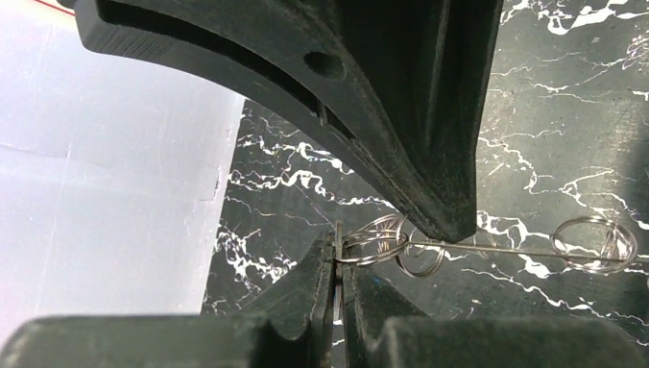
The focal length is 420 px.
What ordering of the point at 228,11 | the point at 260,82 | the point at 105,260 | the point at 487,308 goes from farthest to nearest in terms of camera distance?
the point at 105,260, the point at 487,308, the point at 260,82, the point at 228,11

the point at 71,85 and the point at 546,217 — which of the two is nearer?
the point at 546,217

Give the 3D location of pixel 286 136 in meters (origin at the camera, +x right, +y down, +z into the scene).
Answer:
(-0.055, -0.069, 0.617)

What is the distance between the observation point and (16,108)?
1.806 ft

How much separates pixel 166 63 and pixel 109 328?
0.274ft

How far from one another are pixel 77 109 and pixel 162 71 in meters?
0.135

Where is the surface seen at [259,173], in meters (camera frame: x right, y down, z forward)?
(-0.099, -0.016, 0.651)

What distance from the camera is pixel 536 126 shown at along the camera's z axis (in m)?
0.361

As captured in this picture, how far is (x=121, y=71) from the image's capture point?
0.624m

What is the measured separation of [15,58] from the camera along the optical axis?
545mm

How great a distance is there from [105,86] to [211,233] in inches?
10.90

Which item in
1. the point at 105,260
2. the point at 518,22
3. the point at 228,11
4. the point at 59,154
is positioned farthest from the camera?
the point at 105,260

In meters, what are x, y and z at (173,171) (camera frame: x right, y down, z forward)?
(-0.245, -0.020, 0.687)

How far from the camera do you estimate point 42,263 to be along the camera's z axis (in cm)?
58.3

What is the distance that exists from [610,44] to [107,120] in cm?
62.3

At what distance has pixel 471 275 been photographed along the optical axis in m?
0.381

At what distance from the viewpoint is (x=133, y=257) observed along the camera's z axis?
0.661 metres

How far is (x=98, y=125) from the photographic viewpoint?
61.2 centimetres

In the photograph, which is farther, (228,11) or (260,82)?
(260,82)

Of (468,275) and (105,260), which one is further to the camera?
(105,260)

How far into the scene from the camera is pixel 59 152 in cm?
58.4

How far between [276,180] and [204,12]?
540 millimetres

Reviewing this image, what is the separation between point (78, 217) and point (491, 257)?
0.558 meters
